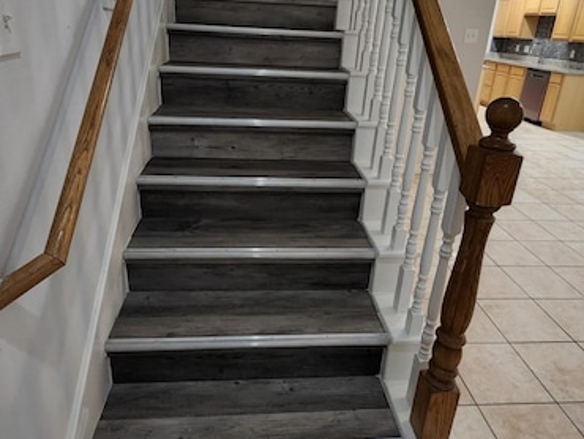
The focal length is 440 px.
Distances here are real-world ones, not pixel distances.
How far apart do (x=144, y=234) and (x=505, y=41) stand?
30.5ft

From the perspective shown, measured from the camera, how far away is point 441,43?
119 centimetres

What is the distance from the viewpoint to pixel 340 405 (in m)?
1.50

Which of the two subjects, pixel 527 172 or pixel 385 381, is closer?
pixel 385 381

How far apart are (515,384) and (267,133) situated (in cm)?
150

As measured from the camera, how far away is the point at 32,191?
0.95 meters

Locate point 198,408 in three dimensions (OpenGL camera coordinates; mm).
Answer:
(-299, -588, -1460)

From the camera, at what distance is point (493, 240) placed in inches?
124

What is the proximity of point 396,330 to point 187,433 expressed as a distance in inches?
28.7

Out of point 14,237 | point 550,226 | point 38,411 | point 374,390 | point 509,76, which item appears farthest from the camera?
point 509,76

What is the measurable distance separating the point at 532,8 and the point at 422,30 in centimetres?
792

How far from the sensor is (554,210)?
3733mm

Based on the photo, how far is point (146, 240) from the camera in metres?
1.62

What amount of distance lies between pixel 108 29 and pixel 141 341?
0.96m

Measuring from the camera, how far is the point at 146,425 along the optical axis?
140 centimetres

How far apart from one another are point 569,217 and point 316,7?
2776mm

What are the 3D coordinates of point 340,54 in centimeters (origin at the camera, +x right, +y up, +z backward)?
(25, 86, -218)

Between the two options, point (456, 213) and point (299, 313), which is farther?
point (299, 313)

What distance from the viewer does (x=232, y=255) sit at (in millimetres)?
1596

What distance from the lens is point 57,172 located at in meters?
1.07

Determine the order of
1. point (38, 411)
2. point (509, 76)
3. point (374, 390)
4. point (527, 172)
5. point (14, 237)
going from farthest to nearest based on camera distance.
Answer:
point (509, 76)
point (527, 172)
point (374, 390)
point (38, 411)
point (14, 237)

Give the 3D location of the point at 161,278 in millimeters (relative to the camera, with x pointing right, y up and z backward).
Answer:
(-476, -206, -1627)
